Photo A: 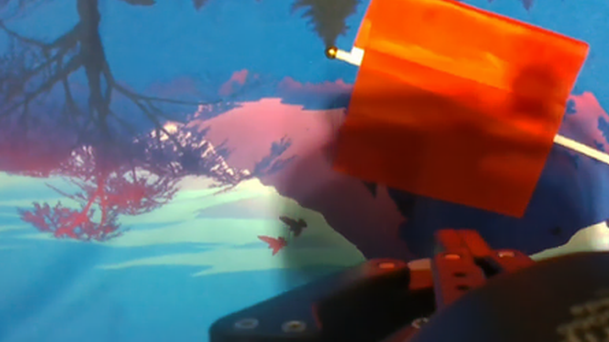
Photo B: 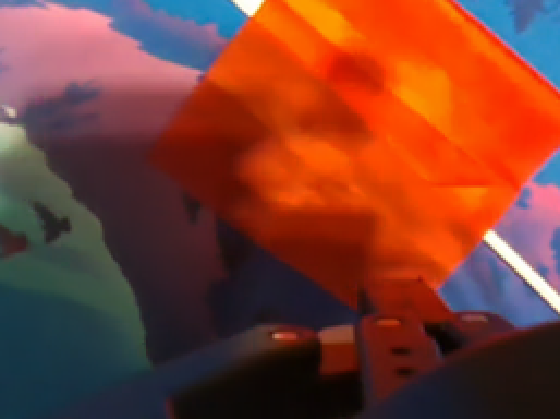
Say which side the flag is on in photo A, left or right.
Right
